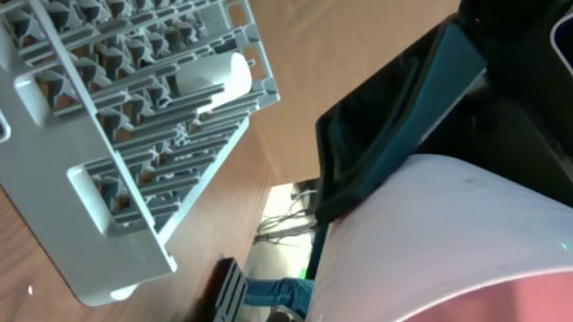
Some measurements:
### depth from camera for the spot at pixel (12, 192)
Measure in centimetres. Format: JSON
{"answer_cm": 33}

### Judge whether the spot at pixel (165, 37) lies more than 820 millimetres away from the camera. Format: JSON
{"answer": false}

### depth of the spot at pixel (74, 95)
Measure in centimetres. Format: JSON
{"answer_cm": 30}

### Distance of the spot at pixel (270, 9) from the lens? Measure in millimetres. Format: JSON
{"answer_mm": 811}

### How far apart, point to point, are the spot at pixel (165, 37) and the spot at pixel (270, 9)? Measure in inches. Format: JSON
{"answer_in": 11}

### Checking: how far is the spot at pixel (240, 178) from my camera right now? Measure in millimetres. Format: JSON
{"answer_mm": 789}

